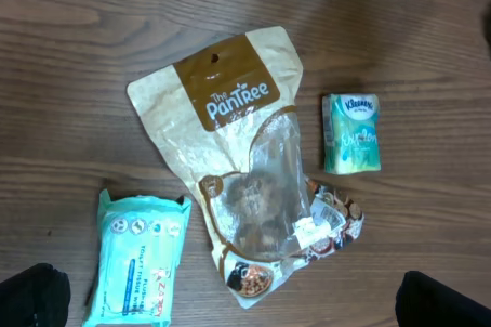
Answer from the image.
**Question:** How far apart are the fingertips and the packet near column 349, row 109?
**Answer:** My estimate: 26.6cm.

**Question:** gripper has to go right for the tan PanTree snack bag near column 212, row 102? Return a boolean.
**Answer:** False

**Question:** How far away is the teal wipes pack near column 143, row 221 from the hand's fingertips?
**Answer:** approx 21.1cm

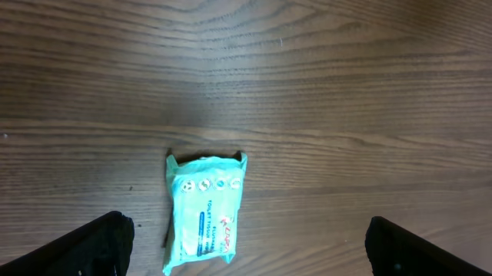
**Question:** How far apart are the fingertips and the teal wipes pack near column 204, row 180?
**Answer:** My estimate: 14.2cm.

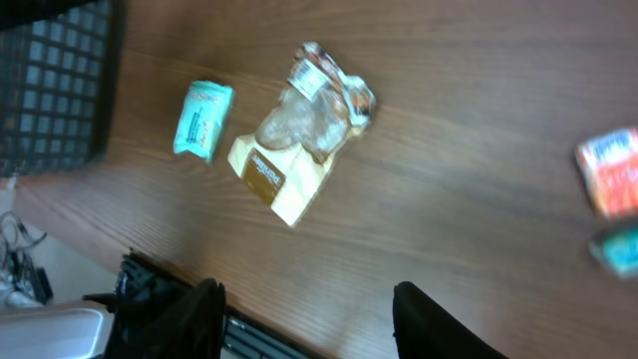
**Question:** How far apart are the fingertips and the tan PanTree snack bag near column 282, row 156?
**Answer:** My estimate: 37.0cm.

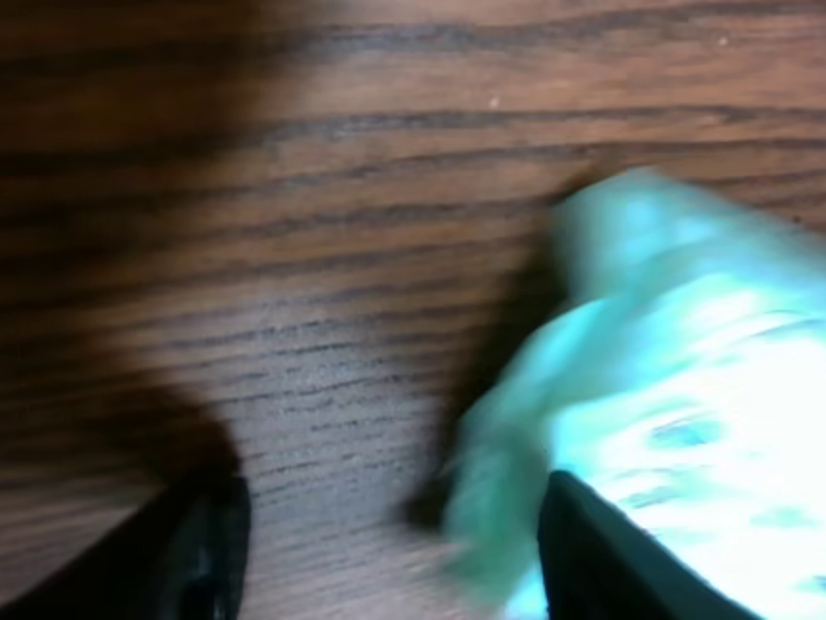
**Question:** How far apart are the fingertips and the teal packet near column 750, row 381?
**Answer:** My estimate: 6.4cm.

